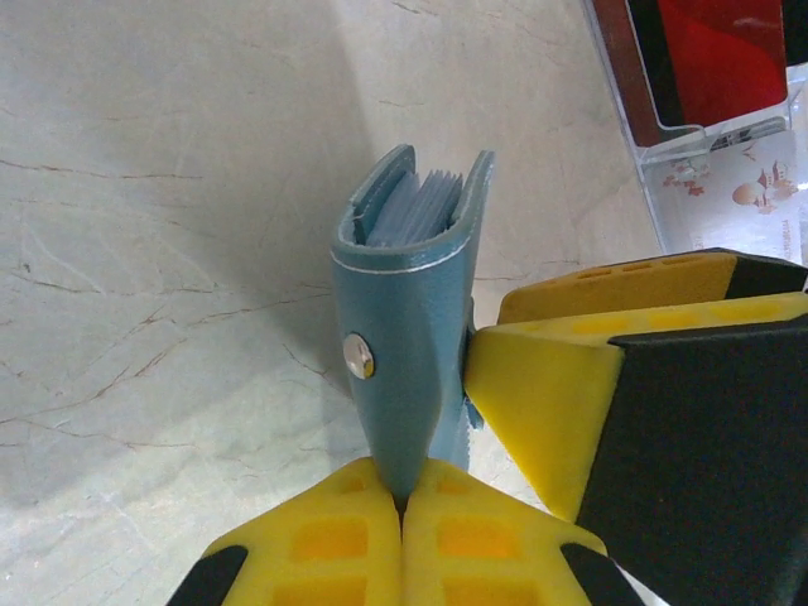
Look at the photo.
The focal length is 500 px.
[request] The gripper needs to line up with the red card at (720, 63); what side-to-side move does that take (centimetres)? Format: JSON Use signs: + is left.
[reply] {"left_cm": -12.7}
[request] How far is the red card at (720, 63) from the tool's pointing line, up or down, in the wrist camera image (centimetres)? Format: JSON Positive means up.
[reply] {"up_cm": 7.3}
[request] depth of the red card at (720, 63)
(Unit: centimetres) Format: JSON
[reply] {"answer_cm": 19.3}
